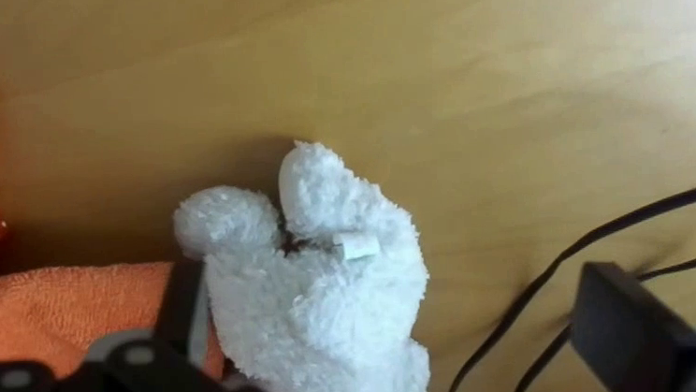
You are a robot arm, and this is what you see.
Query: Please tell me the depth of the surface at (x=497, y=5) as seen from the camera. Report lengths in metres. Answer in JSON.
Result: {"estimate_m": 0.290}
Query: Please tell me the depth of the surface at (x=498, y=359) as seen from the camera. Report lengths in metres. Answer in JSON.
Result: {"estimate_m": 0.364}
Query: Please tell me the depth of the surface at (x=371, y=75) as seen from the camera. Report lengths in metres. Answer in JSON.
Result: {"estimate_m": 0.298}
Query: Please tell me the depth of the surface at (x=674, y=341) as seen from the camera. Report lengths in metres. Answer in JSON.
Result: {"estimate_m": 0.133}
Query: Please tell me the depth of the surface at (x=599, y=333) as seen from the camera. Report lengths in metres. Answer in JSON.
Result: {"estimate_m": 0.157}
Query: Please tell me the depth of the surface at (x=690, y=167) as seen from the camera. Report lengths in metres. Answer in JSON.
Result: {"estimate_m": 0.327}
